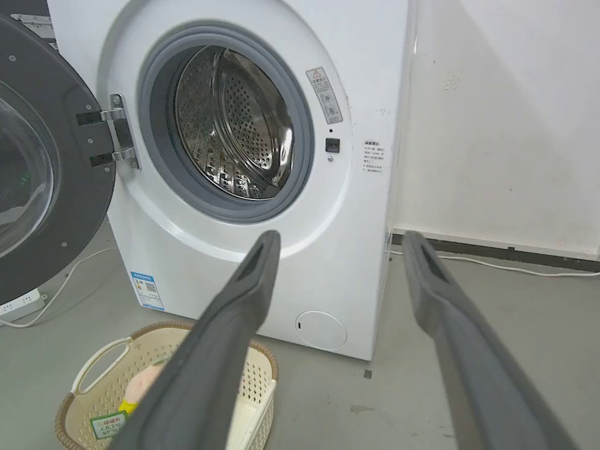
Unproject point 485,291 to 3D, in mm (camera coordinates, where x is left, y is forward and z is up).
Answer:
(-548, 853, -198)

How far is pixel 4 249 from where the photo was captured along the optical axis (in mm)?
529

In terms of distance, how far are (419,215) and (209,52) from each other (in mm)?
768

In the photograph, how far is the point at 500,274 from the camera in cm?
91.4

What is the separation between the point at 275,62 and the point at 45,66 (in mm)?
355

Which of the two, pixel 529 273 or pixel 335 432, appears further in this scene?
pixel 529 273

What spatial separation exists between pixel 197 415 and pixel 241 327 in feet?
0.077

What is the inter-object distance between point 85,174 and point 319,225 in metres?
0.425

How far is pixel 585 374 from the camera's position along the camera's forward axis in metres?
0.596

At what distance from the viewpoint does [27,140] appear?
1.624 ft

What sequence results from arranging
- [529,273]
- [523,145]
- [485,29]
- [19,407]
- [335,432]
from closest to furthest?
1. [335,432]
2. [19,407]
3. [485,29]
4. [523,145]
5. [529,273]

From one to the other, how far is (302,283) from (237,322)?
538 mm

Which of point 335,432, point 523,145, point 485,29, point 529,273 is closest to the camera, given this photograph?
point 335,432

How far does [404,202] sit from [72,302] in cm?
104.1

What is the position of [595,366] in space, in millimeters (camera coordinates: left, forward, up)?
(-667, 608, -324)

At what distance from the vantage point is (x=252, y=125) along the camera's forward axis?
0.849m

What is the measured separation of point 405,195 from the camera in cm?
99.1

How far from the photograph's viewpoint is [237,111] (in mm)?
806

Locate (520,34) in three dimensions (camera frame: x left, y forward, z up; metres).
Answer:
(-0.555, 0.699, 0.484)

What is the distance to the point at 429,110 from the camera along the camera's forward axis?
0.856 meters

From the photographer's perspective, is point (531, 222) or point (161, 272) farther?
point (531, 222)

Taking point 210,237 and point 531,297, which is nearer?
point 210,237

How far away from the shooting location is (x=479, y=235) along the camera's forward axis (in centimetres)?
96.4
